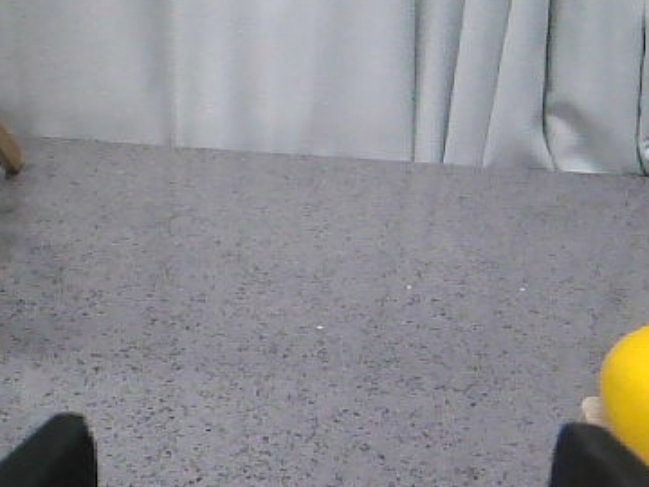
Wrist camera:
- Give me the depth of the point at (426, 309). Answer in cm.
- 52.7 centimetres, roughly.
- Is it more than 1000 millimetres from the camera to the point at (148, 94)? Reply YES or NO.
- NO.
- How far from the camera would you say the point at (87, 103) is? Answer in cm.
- 70.5 centimetres, roughly.
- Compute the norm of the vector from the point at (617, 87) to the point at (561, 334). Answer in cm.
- 26.0 centimetres
